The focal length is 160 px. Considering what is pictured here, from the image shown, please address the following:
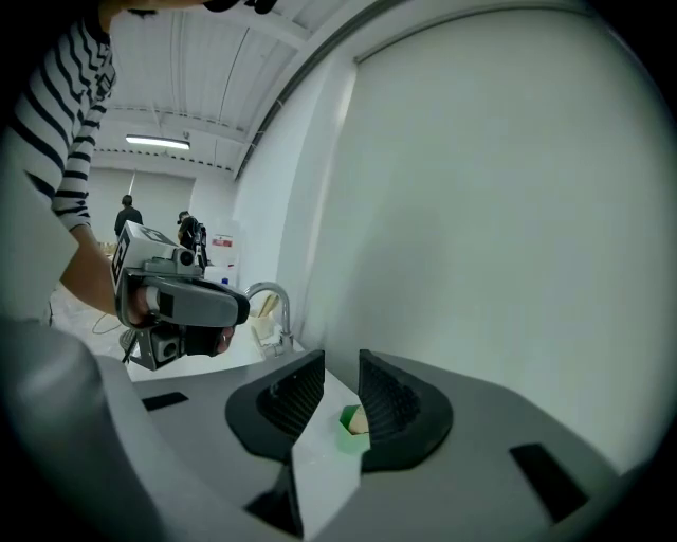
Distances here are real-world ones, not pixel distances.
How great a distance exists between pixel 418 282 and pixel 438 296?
0.062m

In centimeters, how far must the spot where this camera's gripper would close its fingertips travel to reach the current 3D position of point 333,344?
52.0

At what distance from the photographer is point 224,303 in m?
0.107

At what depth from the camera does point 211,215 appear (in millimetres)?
3131

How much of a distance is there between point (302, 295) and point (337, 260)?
274 mm

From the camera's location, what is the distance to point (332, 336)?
1.918 ft

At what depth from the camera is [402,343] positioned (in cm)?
38.9

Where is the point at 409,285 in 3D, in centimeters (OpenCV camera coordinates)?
(18.3, 3.8, 39.4)

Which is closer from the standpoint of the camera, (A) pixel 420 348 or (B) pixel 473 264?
(B) pixel 473 264

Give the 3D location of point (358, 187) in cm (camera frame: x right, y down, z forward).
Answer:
(7.0, -31.0, 55.7)

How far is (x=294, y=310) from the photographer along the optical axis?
73.9 cm

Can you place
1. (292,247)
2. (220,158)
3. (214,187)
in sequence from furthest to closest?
(214,187)
(220,158)
(292,247)

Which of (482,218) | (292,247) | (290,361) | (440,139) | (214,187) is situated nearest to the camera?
(290,361)

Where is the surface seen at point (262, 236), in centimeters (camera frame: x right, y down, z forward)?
(-43.3, -19.4, 84.4)

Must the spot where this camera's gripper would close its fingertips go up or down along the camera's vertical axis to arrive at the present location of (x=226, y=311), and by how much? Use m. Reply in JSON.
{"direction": "up", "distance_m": 0.021}

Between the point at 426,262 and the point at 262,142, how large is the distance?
7.664ft

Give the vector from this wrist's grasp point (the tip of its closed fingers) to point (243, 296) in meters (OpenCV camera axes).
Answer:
(-0.074, -0.031, 0.016)

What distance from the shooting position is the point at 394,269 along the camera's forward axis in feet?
1.416

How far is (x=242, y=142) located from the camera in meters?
1.876

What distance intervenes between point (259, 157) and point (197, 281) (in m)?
2.007

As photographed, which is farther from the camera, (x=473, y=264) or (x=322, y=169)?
(x=322, y=169)

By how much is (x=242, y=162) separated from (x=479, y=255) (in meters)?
3.842

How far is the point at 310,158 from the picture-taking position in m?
0.631

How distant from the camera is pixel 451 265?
12.71 inches

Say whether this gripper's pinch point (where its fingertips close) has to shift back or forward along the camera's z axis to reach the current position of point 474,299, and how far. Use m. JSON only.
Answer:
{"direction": "forward", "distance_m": 0.173}

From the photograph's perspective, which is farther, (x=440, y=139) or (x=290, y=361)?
(x=440, y=139)

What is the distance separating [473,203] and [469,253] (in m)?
0.118
